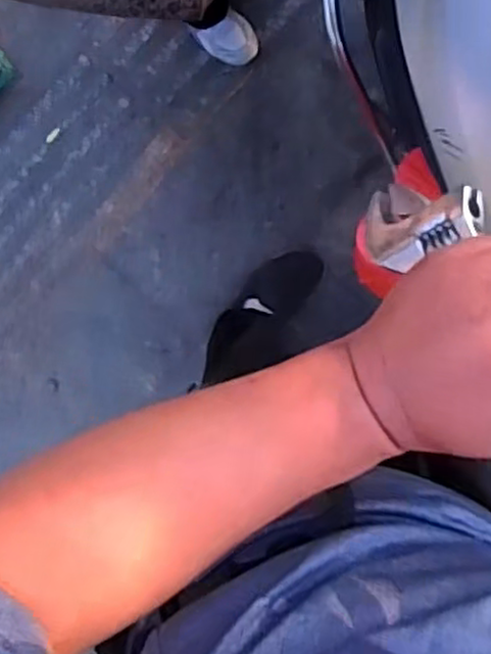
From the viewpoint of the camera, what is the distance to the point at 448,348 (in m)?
0.342

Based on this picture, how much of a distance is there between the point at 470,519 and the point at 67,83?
1153mm

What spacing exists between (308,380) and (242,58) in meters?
1.072

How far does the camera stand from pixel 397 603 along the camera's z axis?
1.317 ft

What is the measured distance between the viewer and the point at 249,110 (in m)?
1.352

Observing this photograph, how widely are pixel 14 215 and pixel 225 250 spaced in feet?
1.497

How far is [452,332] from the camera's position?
34.1cm

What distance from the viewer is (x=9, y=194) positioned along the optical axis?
4.568 ft

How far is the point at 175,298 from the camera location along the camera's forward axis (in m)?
1.448

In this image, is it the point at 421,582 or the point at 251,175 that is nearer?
the point at 421,582

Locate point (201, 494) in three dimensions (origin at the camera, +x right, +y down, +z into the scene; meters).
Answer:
(-0.024, 0.079, 0.363)

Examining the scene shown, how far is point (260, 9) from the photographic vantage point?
4.206ft

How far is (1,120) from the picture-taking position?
4.478 ft

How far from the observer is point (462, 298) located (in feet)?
1.121

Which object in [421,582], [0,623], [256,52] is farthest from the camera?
[256,52]

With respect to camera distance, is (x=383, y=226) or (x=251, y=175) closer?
(x=383, y=226)

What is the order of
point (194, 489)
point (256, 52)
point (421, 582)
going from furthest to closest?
point (256, 52)
point (421, 582)
point (194, 489)

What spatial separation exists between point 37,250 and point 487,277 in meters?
1.228

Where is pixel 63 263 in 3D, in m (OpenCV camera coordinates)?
(-0.389, -0.139, 1.434)

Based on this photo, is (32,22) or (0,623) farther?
(32,22)

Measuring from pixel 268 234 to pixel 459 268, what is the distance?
1.077m

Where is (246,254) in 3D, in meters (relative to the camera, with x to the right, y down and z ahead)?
(0.000, -0.155, 1.424)

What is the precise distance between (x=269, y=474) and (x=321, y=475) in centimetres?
2.7
